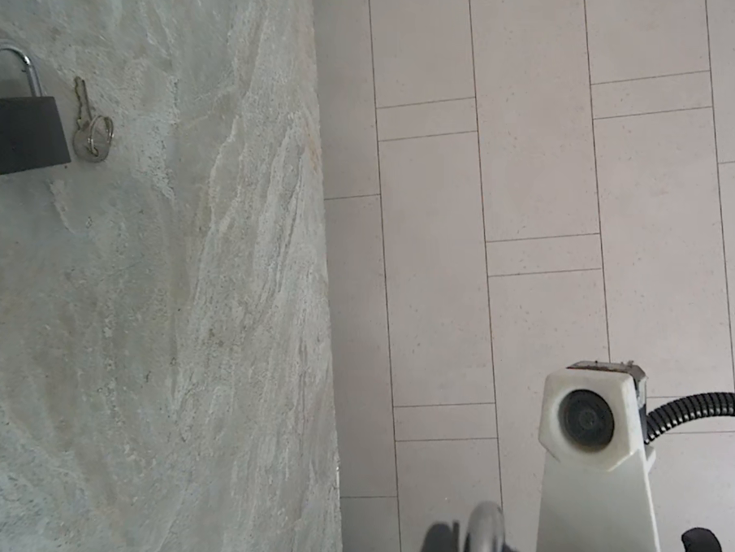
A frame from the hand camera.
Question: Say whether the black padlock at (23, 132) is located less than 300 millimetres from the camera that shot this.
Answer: yes

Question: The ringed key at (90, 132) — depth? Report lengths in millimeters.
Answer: 296

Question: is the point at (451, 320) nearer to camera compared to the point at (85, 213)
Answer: no

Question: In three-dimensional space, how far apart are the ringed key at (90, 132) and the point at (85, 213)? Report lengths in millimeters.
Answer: 38

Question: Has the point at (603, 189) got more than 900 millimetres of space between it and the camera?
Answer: no

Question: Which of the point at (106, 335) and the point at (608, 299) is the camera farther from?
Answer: point at (608, 299)

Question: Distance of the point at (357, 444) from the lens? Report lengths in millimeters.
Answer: 674

